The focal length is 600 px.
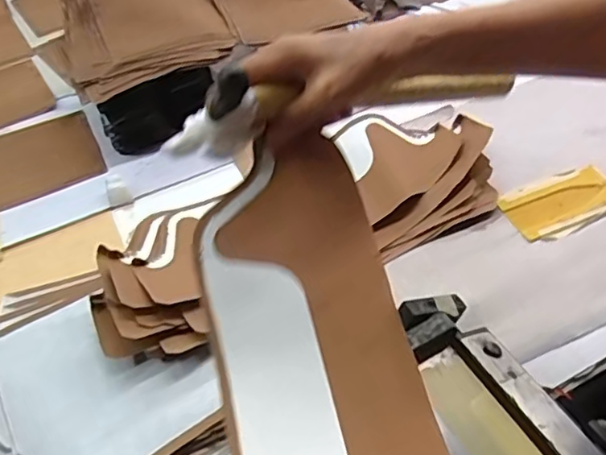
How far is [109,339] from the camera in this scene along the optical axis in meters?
0.574

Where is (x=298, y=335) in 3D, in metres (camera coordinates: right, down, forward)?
(-0.003, 0.072, 0.401)

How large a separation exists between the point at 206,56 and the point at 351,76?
1.456 feet

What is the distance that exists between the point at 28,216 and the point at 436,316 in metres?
0.531

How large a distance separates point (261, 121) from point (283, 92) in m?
0.026

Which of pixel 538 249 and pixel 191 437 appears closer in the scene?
pixel 191 437

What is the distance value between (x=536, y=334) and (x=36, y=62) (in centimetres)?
85.2

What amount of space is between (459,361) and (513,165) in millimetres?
453

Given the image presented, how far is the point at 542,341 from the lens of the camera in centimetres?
56.7

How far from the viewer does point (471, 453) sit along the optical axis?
1.285 feet

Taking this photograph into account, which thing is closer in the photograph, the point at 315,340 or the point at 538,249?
the point at 315,340

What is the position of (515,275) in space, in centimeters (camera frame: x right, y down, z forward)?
(22.2, 4.9, 61.8)

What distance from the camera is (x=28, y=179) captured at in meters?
0.802

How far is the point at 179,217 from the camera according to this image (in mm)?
649

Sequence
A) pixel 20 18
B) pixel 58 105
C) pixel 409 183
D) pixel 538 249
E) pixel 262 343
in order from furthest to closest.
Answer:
pixel 20 18 > pixel 58 105 > pixel 409 183 > pixel 538 249 > pixel 262 343

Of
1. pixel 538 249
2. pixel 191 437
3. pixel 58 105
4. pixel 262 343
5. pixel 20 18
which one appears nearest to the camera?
pixel 262 343

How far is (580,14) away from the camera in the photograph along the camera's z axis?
399 mm

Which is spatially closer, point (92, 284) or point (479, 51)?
point (479, 51)

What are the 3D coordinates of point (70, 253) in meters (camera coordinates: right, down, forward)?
(-0.269, 0.029, 0.702)

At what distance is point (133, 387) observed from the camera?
56.0 cm

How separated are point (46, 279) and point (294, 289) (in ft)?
1.260

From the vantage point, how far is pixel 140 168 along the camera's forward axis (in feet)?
2.605

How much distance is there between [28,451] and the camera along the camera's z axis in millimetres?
534
